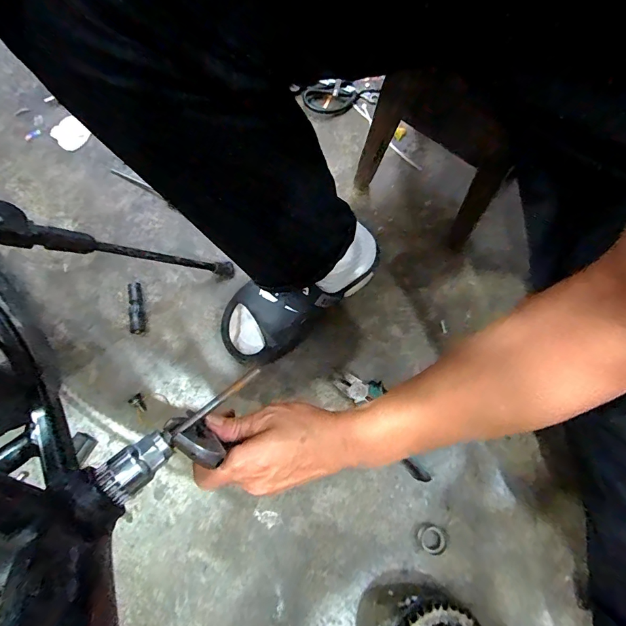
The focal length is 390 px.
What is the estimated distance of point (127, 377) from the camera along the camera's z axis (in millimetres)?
587

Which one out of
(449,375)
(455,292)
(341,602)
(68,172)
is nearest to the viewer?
(449,375)

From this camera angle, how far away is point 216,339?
0.601m

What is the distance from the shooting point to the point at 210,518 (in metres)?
0.526

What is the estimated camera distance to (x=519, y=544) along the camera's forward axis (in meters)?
0.522

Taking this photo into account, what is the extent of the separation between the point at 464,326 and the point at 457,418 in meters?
0.341

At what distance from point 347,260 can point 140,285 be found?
0.343 metres

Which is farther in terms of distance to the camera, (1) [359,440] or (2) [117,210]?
(2) [117,210]

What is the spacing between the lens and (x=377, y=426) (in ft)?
1.043

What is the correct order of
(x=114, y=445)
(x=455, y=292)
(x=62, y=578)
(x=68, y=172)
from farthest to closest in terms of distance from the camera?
1. (x=68, y=172)
2. (x=455, y=292)
3. (x=114, y=445)
4. (x=62, y=578)

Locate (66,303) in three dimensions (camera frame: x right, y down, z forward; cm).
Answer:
(-39.4, -1.6, 62.9)

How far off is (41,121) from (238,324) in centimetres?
56.0

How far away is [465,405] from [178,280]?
0.493m

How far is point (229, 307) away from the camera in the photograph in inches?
23.16

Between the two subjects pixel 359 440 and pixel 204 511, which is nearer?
pixel 359 440

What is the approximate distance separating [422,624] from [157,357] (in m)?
0.481

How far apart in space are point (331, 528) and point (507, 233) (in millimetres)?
525

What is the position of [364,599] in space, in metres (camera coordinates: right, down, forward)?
(0.065, 0.360, 0.496)

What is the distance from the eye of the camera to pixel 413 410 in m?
0.309

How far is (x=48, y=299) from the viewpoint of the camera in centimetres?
63.5

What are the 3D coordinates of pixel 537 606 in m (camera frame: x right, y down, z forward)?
(0.284, 0.372, 0.499)

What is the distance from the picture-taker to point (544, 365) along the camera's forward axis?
10.58 inches

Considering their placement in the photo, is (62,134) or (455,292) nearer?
(455,292)
